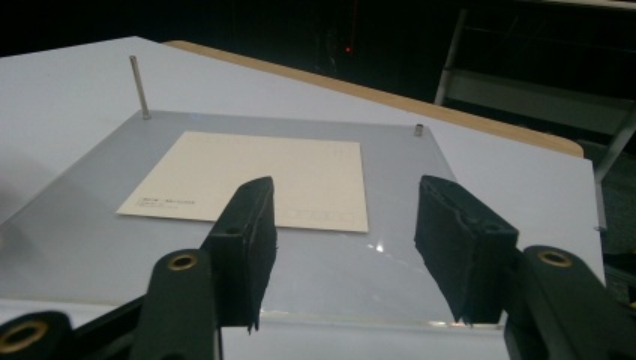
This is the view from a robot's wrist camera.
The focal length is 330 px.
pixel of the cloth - Cloth not found.
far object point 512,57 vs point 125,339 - Point 512,57.
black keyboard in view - No.
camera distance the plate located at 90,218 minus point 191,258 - 17.0 centimetres.
